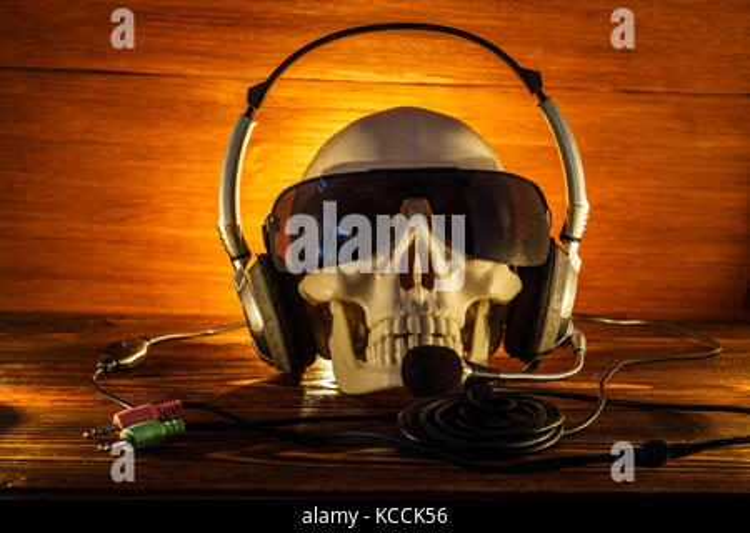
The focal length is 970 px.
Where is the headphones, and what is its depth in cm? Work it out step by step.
Position in the image: (279, 287)
Endpoints: (225, 244), (582, 234)
Span in pixels = sqrt((582 - 225)^2 + (244 - 234)^2) = 357 px
Actual span: about 18.6 cm
Depth = focal length * actual span / span in pixels = 970 * 18.6 / 357 = 50.5 cm
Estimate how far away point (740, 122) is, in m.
0.642
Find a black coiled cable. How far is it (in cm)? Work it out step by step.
Position in the image: (484, 422)
Endpoints: (399, 420), (564, 423)
Span in pixels = sqrt((564 - 399)^2 + (423 - 420)^2) = 165 px
Actual span: about 7.5 cm
Depth = focal length * actual span / span in pixels = 970 * 7.5 / 165 = 44.1 cm
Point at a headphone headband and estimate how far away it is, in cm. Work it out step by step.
Position in the image: (262, 90)
Endpoints: (222, 184), (569, 130)
Span in pixels = sqrt((569 - 222)^2 + (184 - 130)^2) = 351 px
Actual span: about 18.4 cm
Depth = focal length * actual span / span in pixels = 970 * 18.4 / 351 = 50.8 cm
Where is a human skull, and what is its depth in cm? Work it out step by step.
Position in the image: (412, 292)
Endpoints: (399, 385), (415, 109)
Span in pixels = sqrt((415 - 399)^2 + (385 - 109)^2) = 276 px
Actual span: about 14.1 cm
Depth = focal length * actual span / span in pixels = 970 * 14.1 / 276 = 49.6 cm
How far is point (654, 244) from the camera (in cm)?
66.1
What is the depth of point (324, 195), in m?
0.497
